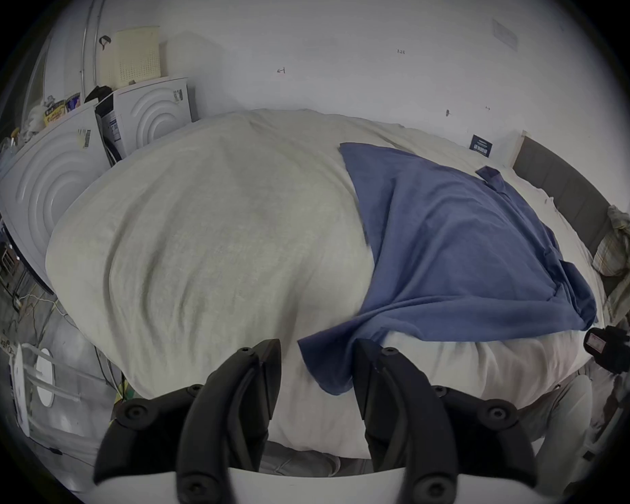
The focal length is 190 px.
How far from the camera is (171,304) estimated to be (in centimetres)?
13.8

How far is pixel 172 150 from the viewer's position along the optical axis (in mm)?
410

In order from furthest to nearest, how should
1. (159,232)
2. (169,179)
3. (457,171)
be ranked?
(457,171) > (169,179) > (159,232)

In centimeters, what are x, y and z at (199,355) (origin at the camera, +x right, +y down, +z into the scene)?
(-9.0, 8.0, 11.9)

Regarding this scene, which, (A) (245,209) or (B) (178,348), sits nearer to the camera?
(B) (178,348)

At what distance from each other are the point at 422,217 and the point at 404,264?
0.08 m

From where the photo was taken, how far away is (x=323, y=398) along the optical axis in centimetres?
11.5

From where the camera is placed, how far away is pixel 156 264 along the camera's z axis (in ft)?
0.53

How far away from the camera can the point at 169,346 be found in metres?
0.12

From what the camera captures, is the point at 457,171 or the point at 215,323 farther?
the point at 457,171

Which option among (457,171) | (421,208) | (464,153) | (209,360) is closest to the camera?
(209,360)

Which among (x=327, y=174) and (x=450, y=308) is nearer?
(x=450, y=308)

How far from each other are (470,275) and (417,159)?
0.988 feet

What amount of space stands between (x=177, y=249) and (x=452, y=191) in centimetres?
44.0

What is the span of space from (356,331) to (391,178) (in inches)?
10.05

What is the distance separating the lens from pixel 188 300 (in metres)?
0.14

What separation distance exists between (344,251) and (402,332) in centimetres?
9.3

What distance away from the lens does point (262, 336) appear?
5.26 inches

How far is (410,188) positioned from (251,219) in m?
0.24

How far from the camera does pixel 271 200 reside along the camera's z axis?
23.9 cm

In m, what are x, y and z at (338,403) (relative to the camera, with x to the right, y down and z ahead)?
(0.018, 0.111, 0.114)

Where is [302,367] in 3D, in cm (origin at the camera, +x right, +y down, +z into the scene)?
(-0.9, 8.5, 12.6)

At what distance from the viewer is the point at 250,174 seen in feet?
0.94
